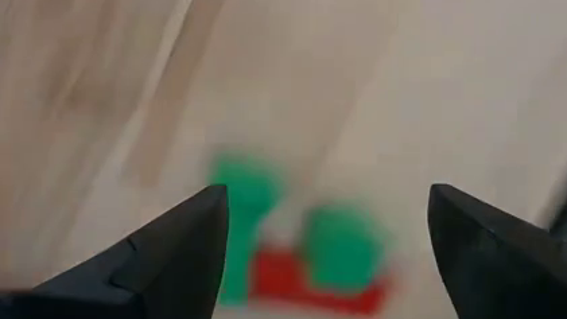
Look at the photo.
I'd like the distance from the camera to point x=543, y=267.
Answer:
66 mm
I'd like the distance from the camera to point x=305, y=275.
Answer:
250 mm
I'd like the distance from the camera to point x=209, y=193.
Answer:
98 mm
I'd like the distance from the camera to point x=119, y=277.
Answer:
63 mm
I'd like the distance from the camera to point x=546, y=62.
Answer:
227 mm
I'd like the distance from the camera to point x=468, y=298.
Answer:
89 mm
